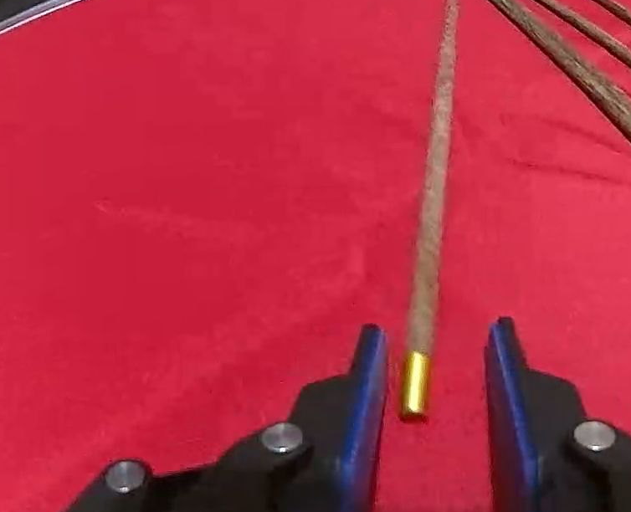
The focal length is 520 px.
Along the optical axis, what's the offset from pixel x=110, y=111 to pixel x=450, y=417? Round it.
Around -12 cm.
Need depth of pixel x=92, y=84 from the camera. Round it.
Around 26 cm.
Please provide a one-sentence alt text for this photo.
A robotic gripper with open jaws is positioned around the metallic tip of a thin brown stick lying on a red cloth.
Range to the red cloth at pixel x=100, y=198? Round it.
Around 20 cm.
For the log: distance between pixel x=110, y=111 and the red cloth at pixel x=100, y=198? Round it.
Around 6 cm.
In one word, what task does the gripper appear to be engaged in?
Grasping
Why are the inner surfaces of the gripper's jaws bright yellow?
The inner surfaces of the gripper's jaws are blue rather than yellow.
